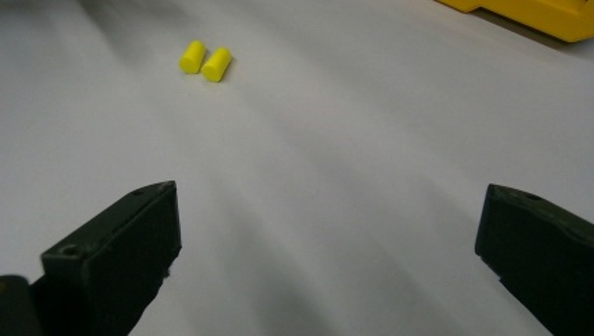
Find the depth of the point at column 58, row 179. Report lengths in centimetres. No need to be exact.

~16 cm

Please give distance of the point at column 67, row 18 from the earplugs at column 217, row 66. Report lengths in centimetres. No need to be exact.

~17 cm

